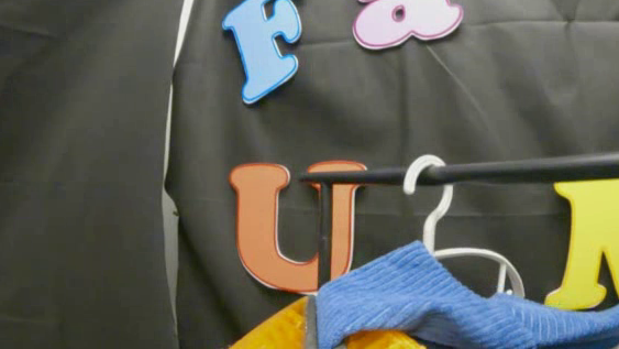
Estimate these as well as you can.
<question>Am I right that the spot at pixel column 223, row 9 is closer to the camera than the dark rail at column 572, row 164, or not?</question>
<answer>No.</answer>
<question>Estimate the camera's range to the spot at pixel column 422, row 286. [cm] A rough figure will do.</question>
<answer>It's 13 cm away.</answer>
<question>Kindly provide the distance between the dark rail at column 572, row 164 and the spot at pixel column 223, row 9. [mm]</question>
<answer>approx 880 mm</answer>
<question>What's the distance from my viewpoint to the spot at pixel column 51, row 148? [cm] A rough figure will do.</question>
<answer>The depth is 59 cm.</answer>
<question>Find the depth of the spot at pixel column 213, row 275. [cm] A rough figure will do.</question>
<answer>Close to 73 cm.</answer>
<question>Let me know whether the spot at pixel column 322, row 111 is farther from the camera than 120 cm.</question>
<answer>No.</answer>
